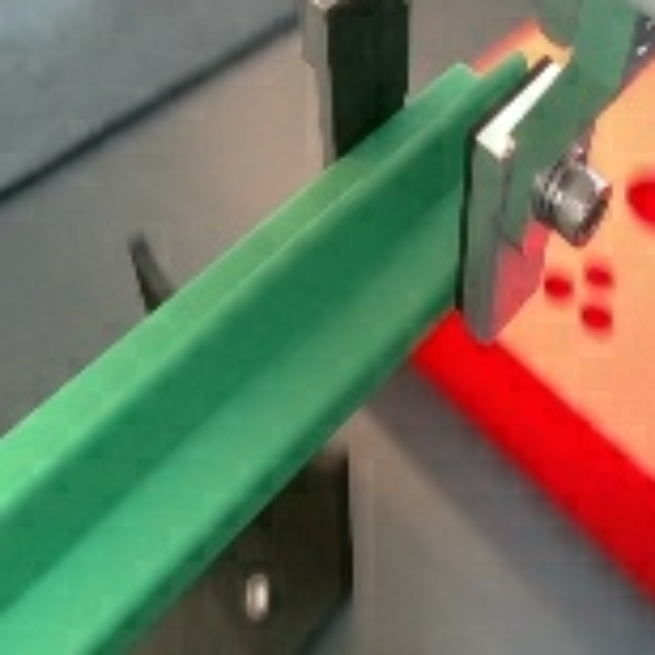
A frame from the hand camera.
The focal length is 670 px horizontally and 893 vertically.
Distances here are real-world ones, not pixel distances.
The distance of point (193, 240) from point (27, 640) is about 29 cm.
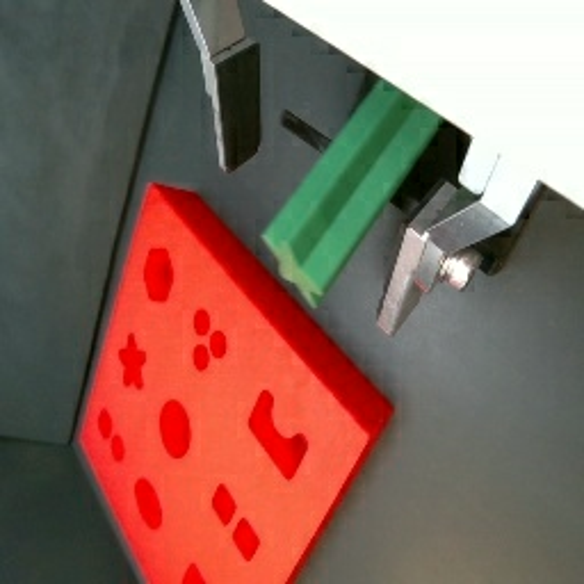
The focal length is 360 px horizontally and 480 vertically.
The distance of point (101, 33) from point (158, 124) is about 8 cm.
